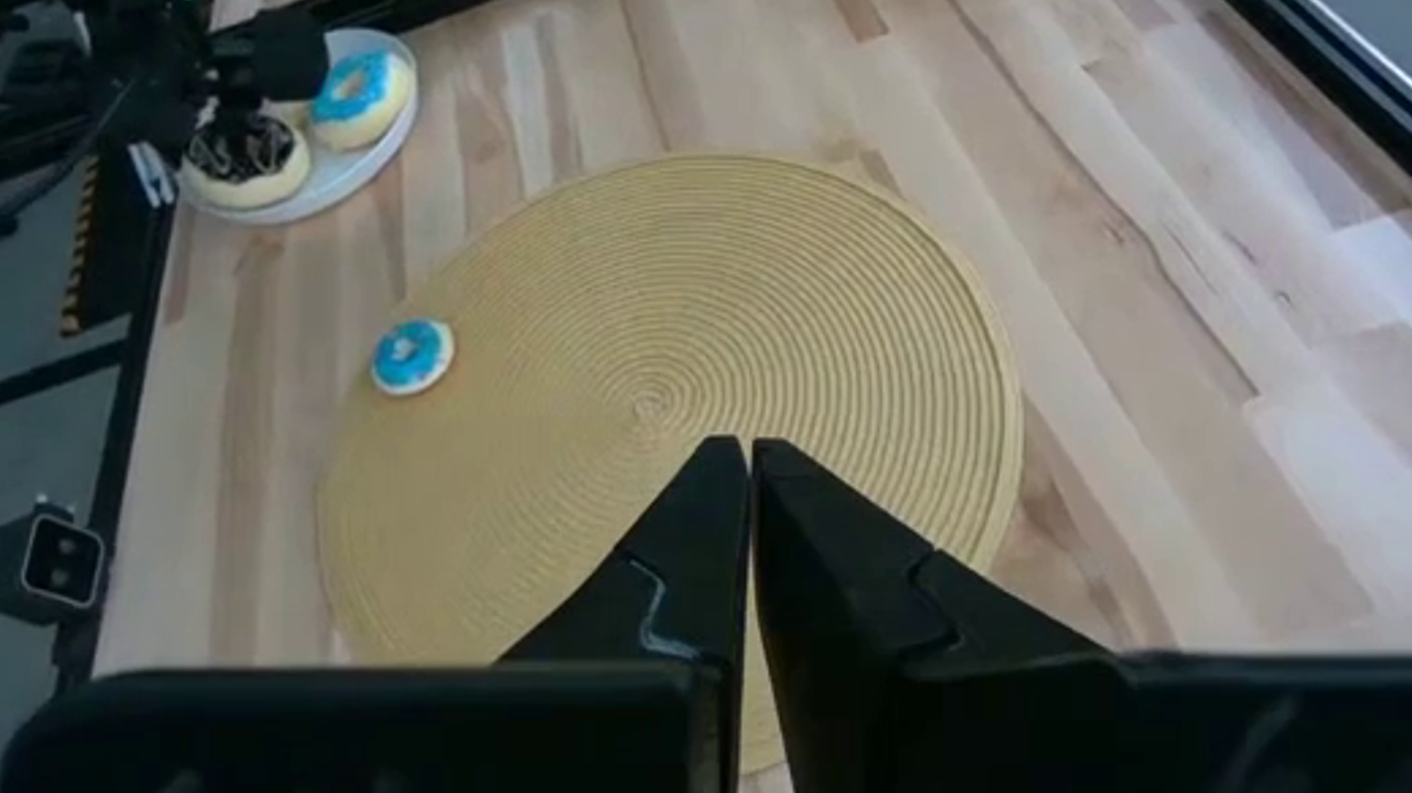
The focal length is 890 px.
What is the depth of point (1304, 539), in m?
0.356
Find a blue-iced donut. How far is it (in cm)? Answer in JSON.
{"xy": [365, 96], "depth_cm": 62.8}
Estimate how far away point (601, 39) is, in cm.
65.9
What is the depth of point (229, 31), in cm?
58.8
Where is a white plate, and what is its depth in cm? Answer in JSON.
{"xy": [340, 175], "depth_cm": 62.1}
